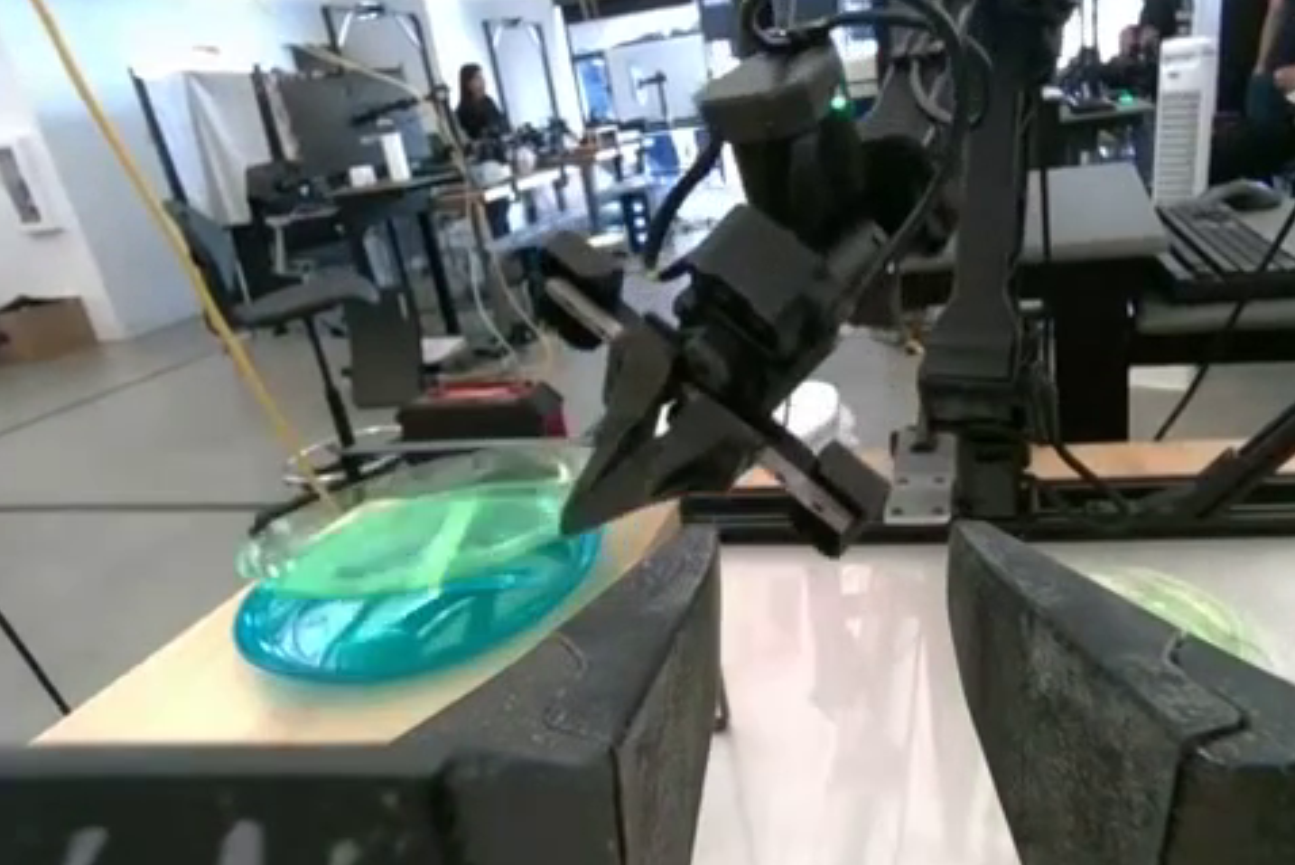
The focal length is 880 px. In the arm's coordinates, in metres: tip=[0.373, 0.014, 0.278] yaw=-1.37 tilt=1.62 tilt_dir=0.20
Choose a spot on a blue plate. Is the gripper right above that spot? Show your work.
Blue plate: at (402, 616)
Spot straight below the gripper: below the image
Error right in the image: about -0.170 m
Error up in the image: about 0.211 m
Image right, in the arm's axes = (cos(yaw), sin(yaw)) = (cos(-1.37), sin(-1.37)) = (0.199, -0.980)
Image up, in the arm's axes = (-sin(yaw), cos(yaw)) = (0.980, 0.199)
Move = error right * image right + error up * image up = -0.170 * (0.199, -0.980) + 0.211 * (0.980, 0.199) = (0.173, 0.209) m
New position = tip + move = (0.373, 0.014) + (0.173, 0.209) = (0.546, 0.223) m
Length of the move = sqrt(0.173^2 + 0.209^2) = 0.271 m
Lined up (within 0.02 m)? 0.271 >= 0.02, so no
